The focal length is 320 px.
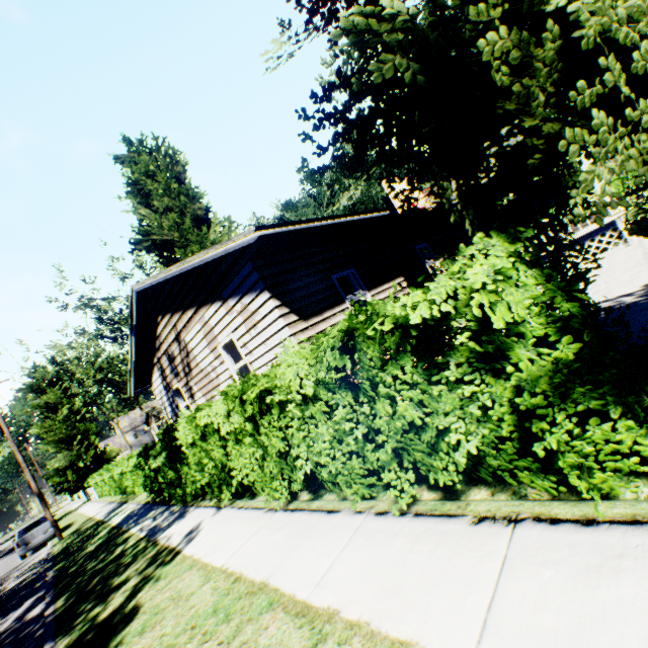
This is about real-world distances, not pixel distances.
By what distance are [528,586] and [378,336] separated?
6.98 ft

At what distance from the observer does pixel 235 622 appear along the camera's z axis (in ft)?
11.1

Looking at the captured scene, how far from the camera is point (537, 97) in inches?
81.7

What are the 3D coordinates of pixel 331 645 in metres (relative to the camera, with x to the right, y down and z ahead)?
(0.06, 2.49, 2.51)

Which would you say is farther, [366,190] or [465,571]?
[366,190]

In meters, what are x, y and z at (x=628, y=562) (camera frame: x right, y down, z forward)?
(1.84, 1.44, 1.96)

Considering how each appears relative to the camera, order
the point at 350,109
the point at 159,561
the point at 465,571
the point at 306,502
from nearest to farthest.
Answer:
the point at 465,571, the point at 350,109, the point at 306,502, the point at 159,561

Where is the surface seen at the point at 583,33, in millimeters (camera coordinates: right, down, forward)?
(793, -886, 990)

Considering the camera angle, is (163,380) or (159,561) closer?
(159,561)

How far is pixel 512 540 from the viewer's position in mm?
2531

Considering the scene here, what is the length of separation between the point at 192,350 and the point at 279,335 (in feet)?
14.7

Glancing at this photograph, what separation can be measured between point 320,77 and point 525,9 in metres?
2.59

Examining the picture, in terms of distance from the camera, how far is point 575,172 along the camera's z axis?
45.0 meters

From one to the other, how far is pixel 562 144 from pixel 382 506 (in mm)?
4001

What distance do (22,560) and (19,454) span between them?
22.6 ft

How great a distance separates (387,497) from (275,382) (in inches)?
86.2

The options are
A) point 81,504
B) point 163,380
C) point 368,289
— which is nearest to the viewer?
point 368,289

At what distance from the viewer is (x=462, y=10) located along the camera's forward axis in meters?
2.43

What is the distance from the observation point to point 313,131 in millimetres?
2984

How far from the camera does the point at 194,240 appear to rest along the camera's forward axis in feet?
63.7

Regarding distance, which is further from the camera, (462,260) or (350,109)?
(350,109)

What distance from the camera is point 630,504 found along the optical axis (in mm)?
2281

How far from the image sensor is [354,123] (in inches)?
115
